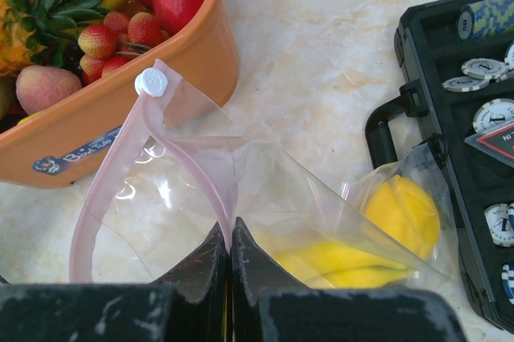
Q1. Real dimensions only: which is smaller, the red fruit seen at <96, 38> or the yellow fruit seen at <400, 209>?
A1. red fruit

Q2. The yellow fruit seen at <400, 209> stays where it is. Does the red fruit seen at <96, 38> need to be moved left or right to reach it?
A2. right

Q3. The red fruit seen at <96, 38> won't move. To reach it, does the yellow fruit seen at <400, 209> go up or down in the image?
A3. up

